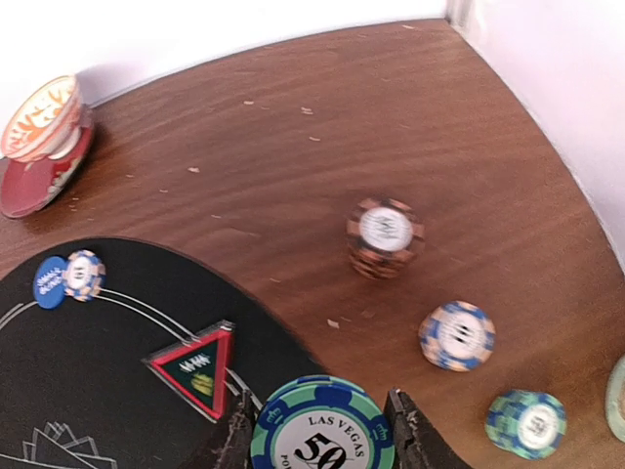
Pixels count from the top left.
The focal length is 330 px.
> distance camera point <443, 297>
20.8 cm
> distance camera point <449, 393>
18.1 cm
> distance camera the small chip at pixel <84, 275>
22.0 cm
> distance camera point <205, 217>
24.7 cm
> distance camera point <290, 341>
20.2 cm
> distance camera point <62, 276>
22.7 cm
